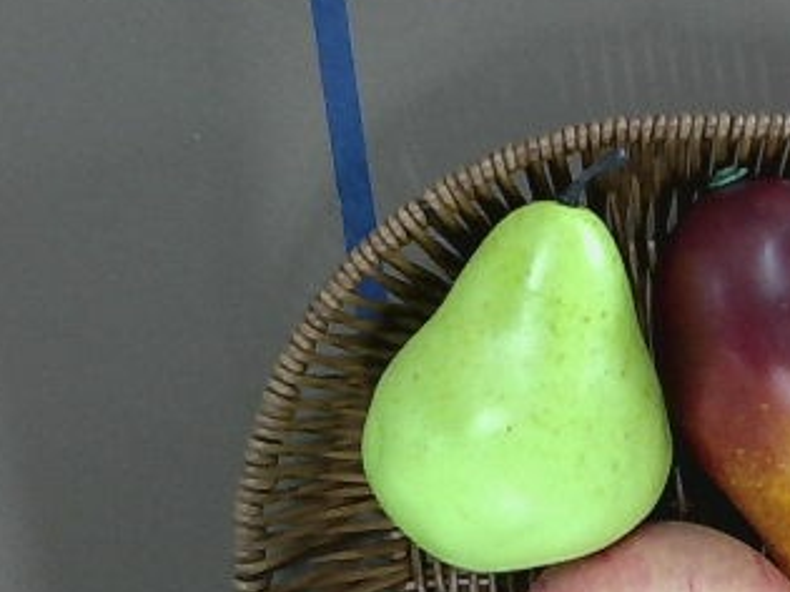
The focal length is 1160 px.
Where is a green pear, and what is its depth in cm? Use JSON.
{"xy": [517, 427], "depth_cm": 26.8}
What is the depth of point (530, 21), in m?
0.336
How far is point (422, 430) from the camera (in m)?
0.271
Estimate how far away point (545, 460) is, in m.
0.267
